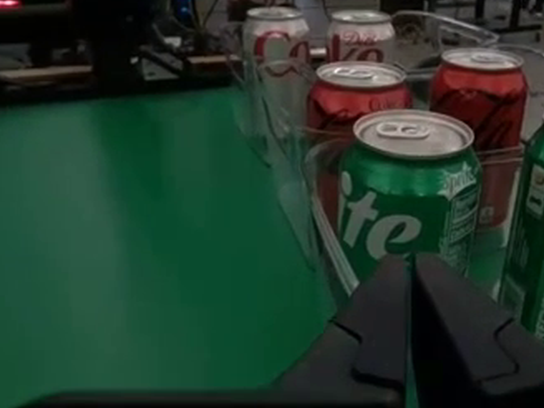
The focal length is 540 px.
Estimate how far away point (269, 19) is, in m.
0.51
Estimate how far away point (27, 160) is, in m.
0.50
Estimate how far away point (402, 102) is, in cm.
32.4
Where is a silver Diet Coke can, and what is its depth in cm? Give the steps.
Pixel: (360, 29)
Opposite edges: (329, 36), (395, 36)
Span in pixels = 395 - 329 = 66 px
Real span ≈ 6.0 cm
Distance from the camera = focal length × real span / span in pixels = 540 × 6.0 / 66 = 49.1 cm
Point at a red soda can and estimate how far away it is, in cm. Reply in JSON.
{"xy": [360, 88], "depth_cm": 31.0}
